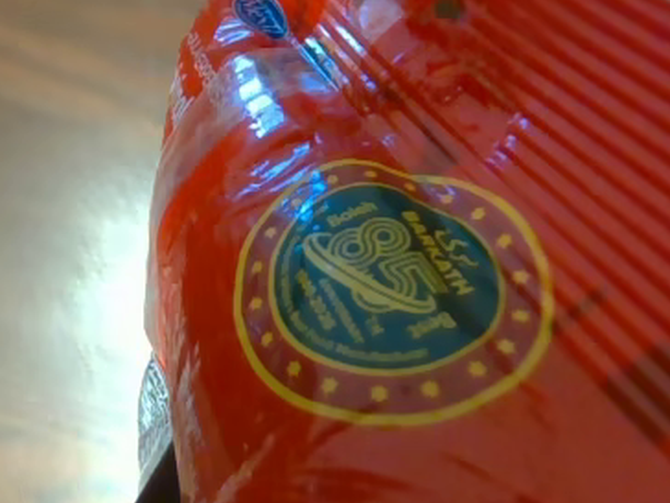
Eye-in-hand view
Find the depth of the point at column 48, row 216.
Approx. 26.4 centimeters

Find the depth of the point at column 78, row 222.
Approx. 26.5 centimeters

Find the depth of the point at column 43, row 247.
Approx. 26.9 centimeters

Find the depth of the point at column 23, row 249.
Approx. 27.0 centimeters

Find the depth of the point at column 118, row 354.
Approx. 28.9 centimeters

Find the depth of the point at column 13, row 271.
Approx. 27.4 centimeters

